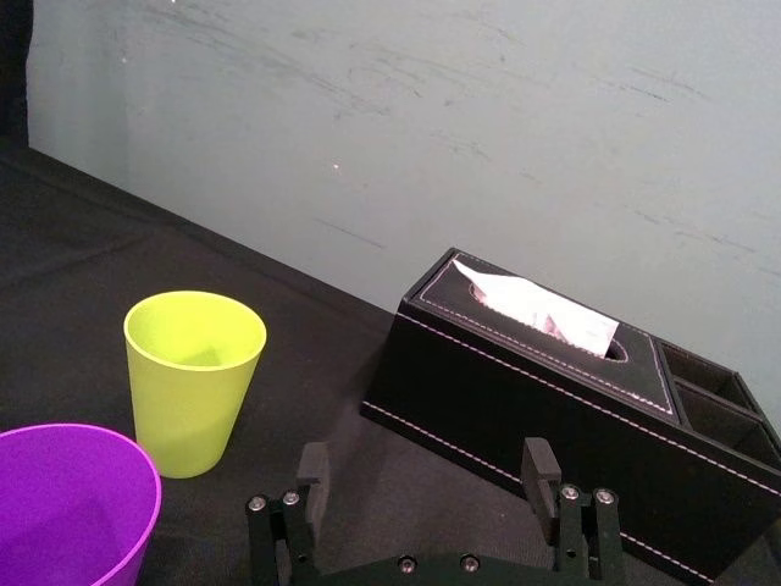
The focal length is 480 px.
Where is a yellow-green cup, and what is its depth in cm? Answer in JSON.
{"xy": [194, 380], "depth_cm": 20.6}
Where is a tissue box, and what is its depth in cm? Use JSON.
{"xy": [572, 416], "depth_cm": 27.8}
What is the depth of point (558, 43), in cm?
56.0
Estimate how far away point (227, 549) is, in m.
0.23
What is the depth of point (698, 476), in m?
0.27
